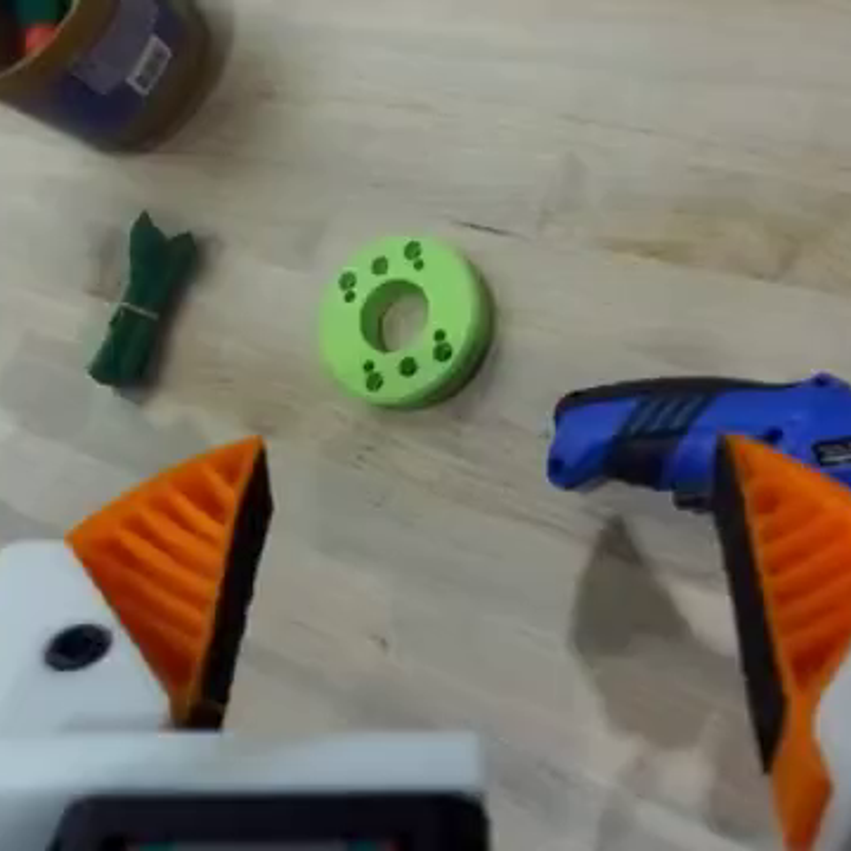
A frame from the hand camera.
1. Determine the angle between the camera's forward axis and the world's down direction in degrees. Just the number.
27
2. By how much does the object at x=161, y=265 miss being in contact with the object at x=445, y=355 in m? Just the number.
0.11
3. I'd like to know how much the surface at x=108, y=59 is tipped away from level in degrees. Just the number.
88
